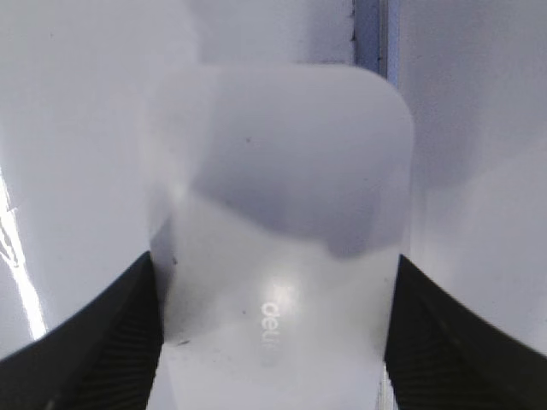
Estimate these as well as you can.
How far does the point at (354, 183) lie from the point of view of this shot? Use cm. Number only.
10.5

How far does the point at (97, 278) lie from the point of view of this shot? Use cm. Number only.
21.7

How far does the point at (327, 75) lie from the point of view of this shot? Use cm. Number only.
9.9

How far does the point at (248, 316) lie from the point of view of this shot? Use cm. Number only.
11.7

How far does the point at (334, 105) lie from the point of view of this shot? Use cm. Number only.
10.0

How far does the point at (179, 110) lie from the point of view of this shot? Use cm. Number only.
10.1

